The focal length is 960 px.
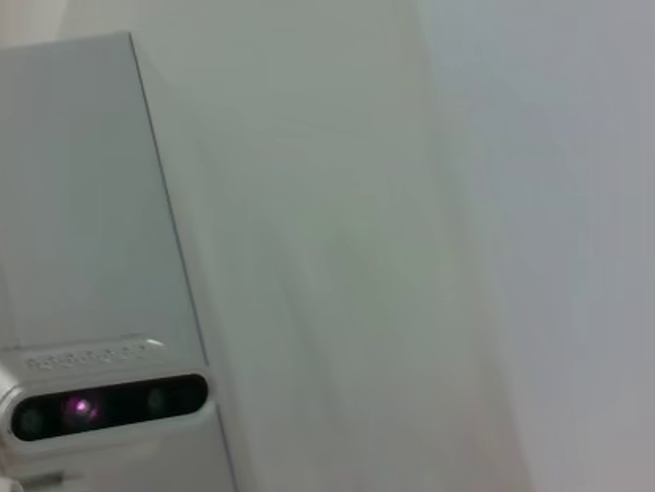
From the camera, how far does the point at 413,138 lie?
3.147ft

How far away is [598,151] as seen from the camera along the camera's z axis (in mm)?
692

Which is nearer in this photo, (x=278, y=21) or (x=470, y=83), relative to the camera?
(x=470, y=83)

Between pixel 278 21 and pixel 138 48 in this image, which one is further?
pixel 138 48

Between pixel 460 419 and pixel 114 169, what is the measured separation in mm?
943

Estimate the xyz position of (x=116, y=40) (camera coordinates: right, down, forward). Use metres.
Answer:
(-0.385, -0.375, 1.736)

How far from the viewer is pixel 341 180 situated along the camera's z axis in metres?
1.109

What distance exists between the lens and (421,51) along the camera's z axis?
914 mm

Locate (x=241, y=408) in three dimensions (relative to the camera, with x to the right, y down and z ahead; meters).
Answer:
(-0.138, 0.263, 1.548)

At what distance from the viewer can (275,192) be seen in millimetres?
1280

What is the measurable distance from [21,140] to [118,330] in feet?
1.234

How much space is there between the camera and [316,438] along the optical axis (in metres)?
1.301

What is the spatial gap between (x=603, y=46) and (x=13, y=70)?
127.2 centimetres

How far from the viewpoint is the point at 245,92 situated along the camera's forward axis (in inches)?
51.88

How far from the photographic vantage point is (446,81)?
843 millimetres

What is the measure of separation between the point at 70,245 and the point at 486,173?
1026mm

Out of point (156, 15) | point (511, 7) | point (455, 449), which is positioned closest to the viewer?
point (511, 7)

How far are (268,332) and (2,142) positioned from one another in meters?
0.634

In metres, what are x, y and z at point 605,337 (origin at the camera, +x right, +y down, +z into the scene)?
(0.207, 0.068, 0.735)

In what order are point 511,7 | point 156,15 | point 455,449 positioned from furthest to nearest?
point 156,15
point 455,449
point 511,7

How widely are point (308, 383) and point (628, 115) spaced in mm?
726

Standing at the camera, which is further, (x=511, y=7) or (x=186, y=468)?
(x=186, y=468)

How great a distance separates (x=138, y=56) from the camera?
171.5 centimetres
